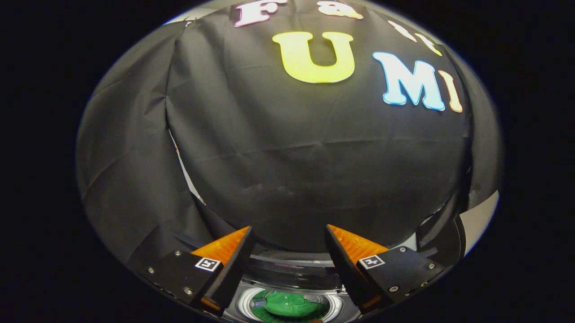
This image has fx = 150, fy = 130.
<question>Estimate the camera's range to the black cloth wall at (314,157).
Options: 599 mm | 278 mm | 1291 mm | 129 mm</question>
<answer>599 mm</answer>
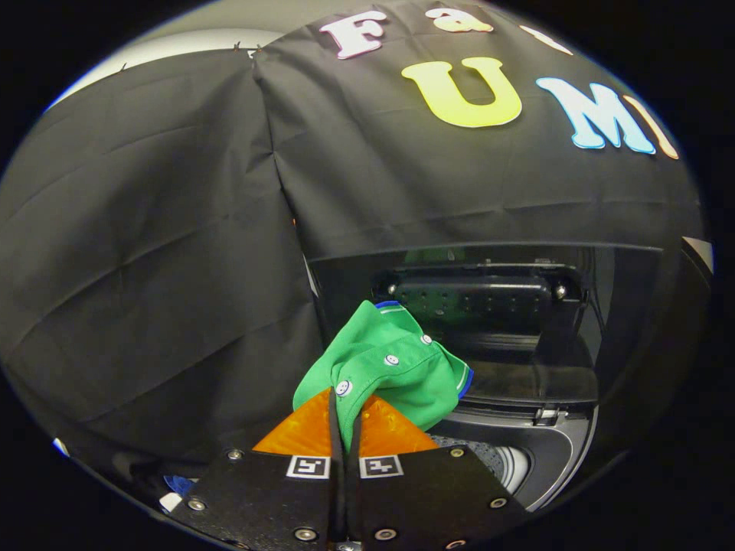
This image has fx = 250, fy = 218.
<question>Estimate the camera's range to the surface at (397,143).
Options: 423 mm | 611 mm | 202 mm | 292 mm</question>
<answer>611 mm</answer>
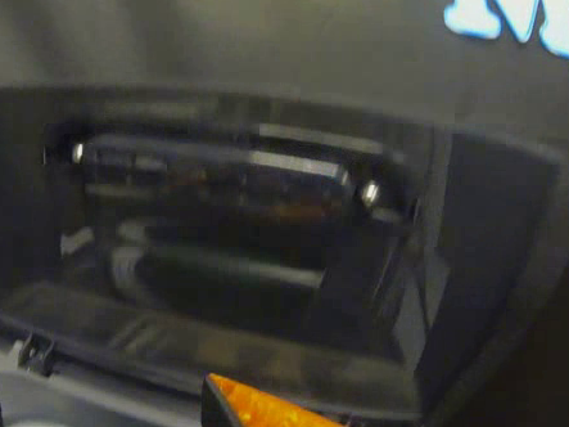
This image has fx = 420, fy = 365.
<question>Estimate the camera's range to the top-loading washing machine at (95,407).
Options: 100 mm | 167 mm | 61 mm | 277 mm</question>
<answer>277 mm</answer>
